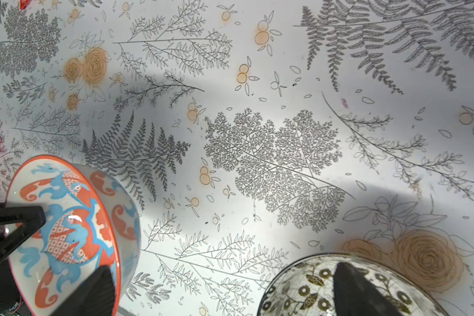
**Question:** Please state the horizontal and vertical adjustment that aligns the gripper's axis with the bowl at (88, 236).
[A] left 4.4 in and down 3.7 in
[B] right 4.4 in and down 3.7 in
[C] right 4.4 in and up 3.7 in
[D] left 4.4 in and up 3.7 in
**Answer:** [A]

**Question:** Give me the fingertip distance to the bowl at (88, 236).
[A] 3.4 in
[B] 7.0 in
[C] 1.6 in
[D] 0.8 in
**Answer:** [B]

